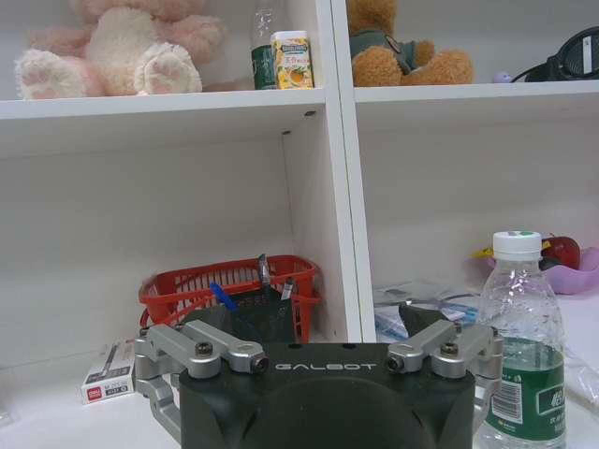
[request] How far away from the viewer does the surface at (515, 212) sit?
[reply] 79.8 centimetres.
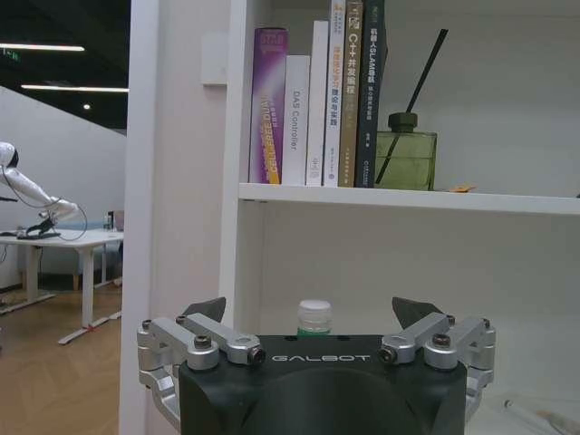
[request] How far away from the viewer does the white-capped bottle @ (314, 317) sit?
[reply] 42.5 centimetres.
